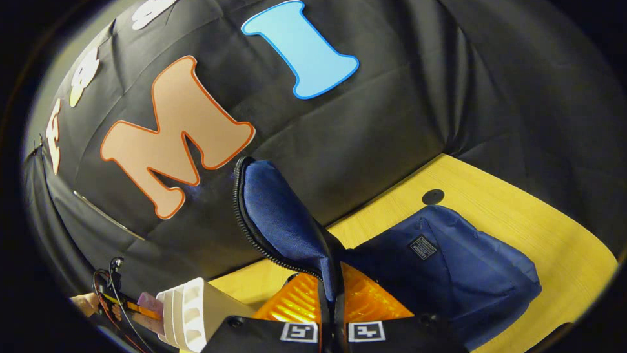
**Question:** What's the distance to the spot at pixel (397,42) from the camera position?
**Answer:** ~34.6 centimetres.

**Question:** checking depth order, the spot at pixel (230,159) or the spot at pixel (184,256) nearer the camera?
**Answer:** The spot at pixel (230,159).

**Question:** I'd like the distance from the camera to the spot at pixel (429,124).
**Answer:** ~43.8 centimetres.

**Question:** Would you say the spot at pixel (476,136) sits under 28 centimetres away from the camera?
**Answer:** No.

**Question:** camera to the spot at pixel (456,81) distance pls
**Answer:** ~38.3 centimetres.

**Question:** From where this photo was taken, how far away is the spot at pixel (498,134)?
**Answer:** ~43.9 centimetres.

